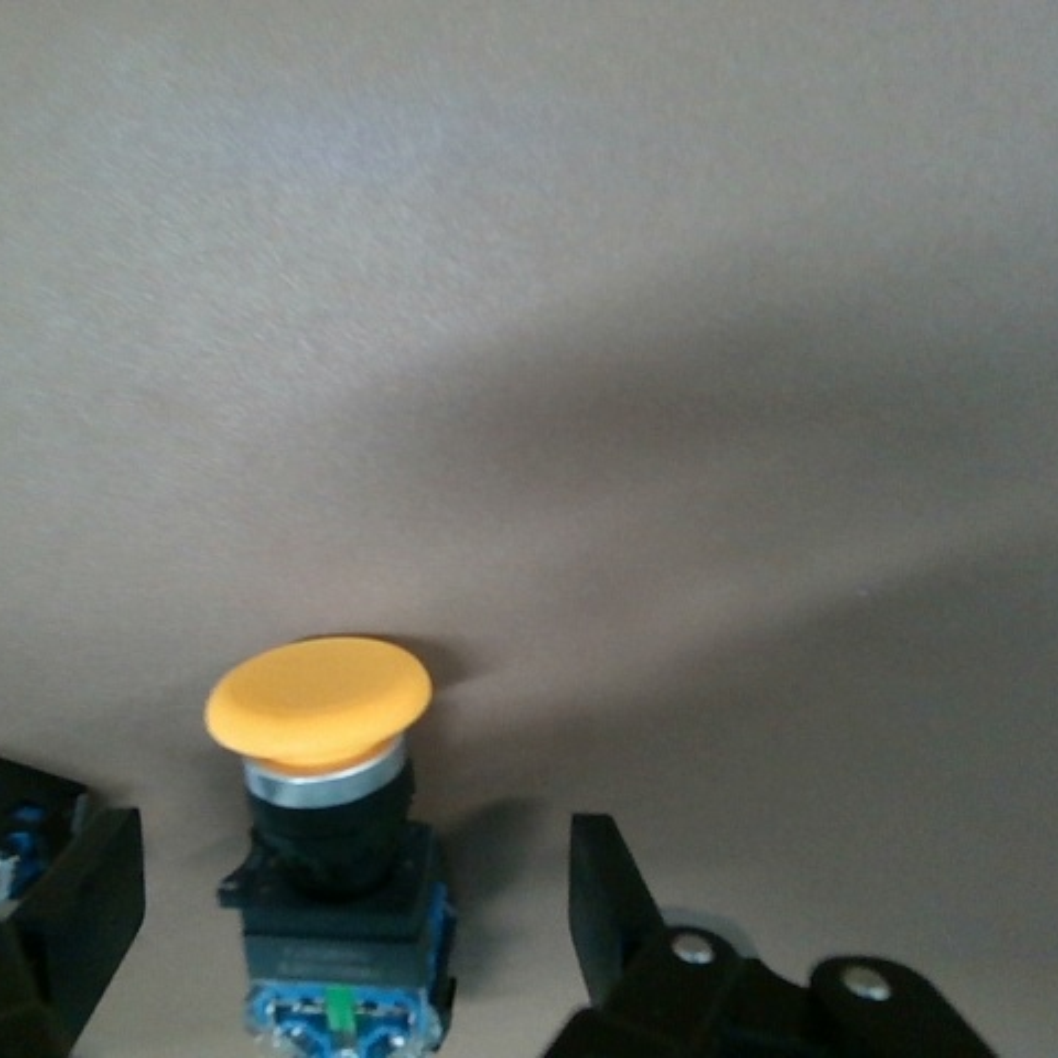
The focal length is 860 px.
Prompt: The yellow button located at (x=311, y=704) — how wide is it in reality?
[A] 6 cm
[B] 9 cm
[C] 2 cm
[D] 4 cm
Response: D

